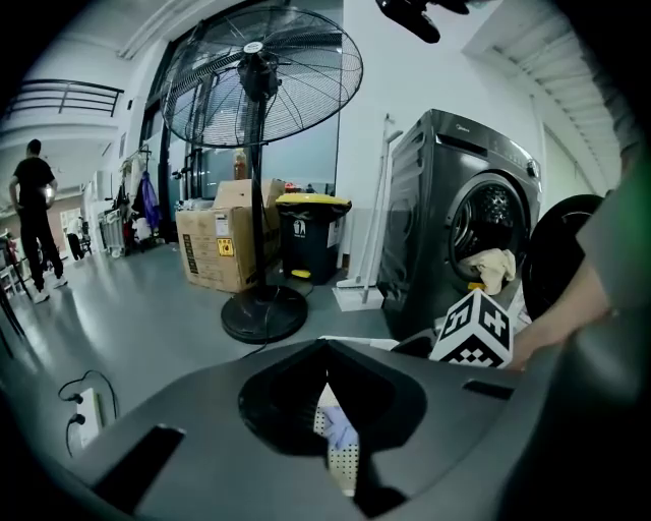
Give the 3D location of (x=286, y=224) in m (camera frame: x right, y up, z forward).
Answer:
(-0.233, 0.238, 0.931)

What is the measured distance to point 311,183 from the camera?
55.19 inches

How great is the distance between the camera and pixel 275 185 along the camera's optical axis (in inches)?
41.50

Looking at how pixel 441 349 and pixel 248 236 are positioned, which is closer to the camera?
pixel 441 349

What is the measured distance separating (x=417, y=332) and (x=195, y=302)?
3.608 feet

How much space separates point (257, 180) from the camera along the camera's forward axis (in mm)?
505

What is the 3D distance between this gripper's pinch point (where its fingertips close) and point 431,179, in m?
0.49

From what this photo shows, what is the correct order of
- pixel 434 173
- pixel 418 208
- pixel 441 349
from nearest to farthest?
pixel 441 349 < pixel 434 173 < pixel 418 208

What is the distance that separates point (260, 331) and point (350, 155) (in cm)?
120.1

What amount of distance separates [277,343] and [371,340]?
35.5 centimetres

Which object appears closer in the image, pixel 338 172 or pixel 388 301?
pixel 388 301

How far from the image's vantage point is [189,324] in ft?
1.79

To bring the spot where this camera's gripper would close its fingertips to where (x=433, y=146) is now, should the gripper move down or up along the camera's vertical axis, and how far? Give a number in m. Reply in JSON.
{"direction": "up", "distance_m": 0.389}

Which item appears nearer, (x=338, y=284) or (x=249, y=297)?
(x=249, y=297)

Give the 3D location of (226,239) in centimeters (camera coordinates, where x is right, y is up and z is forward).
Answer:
(-49.0, 11.5, 69.6)

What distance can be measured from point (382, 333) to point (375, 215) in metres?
0.54

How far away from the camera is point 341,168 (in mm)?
1004

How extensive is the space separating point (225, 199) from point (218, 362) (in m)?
1.08

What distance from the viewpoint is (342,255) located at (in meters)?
1.23

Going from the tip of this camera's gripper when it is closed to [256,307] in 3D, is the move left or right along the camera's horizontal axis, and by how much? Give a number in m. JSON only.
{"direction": "left", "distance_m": 0.308}

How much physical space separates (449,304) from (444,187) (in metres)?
0.41

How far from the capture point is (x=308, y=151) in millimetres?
1285

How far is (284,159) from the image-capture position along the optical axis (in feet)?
4.39

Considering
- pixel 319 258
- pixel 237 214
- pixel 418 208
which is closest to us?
pixel 418 208

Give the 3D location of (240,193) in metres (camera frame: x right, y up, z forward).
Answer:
(-0.613, 0.507, 1.001)

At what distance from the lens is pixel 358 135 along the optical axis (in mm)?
906

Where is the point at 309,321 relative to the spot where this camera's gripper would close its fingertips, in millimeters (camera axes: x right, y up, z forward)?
(-72, -218, 572)
